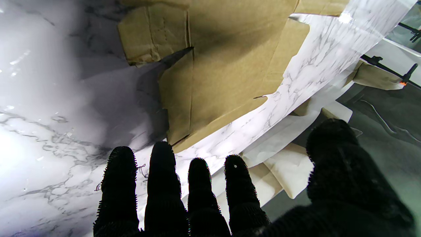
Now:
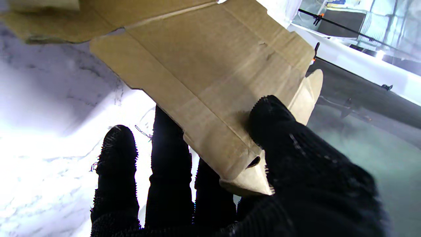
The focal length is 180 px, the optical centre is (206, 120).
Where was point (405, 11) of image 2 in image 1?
out of view
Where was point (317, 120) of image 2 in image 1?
[394, 159]
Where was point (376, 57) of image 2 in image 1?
out of view
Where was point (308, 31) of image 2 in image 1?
[401, 48]
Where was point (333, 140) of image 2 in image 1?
[411, 189]
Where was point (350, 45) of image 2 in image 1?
out of view
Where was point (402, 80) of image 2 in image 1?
out of view
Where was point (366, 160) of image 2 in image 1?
out of view
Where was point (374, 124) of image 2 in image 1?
out of view
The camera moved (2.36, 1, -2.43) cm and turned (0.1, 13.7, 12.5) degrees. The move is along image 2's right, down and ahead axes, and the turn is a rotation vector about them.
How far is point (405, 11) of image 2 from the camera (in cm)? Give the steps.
Same point in image 1: out of view, so can't triangulate
Depth by eye ≈ 185.4 cm
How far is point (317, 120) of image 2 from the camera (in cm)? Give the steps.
Same point in image 1: (394, 159)
Lens distortion: too large to triangulate
Depth by eye ≈ 79.4 cm
